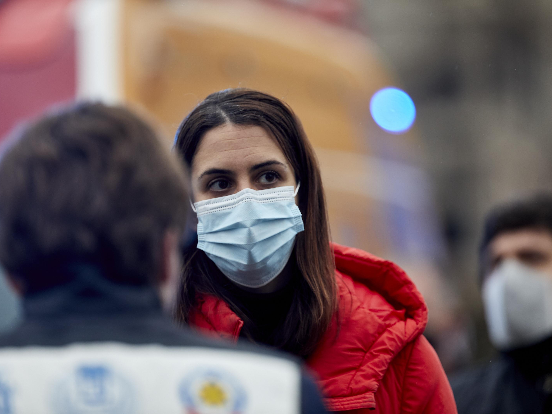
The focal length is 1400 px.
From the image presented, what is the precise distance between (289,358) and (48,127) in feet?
2.24

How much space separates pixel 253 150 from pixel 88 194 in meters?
1.90

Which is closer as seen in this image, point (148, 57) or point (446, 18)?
point (148, 57)

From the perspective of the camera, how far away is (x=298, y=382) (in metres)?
2.68

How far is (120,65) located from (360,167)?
5617mm

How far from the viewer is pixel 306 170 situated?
15.8 ft

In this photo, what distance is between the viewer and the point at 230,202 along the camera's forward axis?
4.53 meters

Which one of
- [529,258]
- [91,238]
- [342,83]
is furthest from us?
[342,83]

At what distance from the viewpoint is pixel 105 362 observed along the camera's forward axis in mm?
2567

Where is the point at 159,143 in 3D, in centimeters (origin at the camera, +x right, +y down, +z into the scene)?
(-24, -13, 287)

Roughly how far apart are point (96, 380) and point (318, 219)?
91.0 inches

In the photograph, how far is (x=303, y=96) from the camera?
1473 centimetres

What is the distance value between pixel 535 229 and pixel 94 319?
5.12m

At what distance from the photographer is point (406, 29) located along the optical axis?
5856 cm

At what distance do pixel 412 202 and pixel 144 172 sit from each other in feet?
68.1

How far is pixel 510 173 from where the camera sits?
53.3 meters

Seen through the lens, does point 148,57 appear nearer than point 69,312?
No

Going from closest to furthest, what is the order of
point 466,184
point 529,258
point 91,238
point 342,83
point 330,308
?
point 91,238 < point 330,308 < point 529,258 < point 342,83 < point 466,184

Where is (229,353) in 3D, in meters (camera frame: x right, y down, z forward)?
(-0.09, 0.28, 2.65)

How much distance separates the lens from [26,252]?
268cm

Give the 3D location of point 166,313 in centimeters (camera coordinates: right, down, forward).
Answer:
(-23, 22, 292)

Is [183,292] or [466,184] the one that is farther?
[466,184]

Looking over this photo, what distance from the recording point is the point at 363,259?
4867 mm
